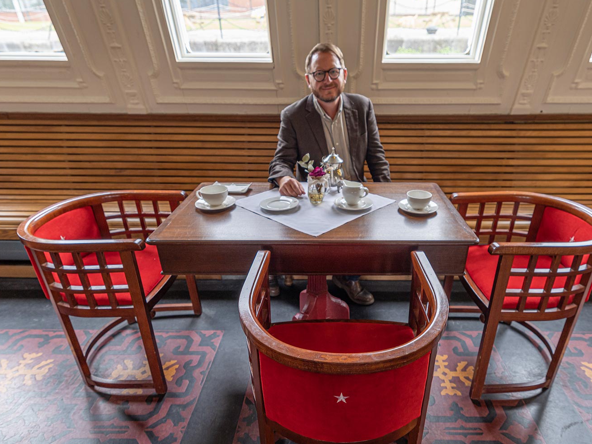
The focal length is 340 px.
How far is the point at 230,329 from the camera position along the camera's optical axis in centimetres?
245

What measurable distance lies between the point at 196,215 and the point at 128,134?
2.05 metres

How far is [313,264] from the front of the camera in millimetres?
1565

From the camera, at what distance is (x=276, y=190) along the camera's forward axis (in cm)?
212

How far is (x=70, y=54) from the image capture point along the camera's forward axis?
3128 millimetres

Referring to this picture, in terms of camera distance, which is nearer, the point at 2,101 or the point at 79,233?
the point at 79,233

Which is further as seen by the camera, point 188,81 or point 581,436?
point 188,81

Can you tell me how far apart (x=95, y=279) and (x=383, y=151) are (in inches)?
77.4

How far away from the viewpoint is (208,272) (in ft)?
5.38

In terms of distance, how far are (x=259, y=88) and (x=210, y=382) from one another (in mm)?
2379

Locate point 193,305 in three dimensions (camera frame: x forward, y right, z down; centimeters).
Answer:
(259, -74, 63)

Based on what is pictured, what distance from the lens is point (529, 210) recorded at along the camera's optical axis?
2.76 meters

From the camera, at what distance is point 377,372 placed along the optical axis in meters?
0.91

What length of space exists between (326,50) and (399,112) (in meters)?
1.23

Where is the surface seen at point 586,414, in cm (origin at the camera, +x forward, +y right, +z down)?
(162, 156, 103)

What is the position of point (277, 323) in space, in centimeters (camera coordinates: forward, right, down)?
(148, -7, 45)

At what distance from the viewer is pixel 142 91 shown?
3253mm

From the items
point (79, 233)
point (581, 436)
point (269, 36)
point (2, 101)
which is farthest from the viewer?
point (2, 101)

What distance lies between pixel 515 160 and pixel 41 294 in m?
4.30

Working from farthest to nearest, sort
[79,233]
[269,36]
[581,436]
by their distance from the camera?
[269,36], [79,233], [581,436]

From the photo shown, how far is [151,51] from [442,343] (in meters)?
3.20

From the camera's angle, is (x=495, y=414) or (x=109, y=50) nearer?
(x=495, y=414)

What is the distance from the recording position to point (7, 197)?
349 centimetres
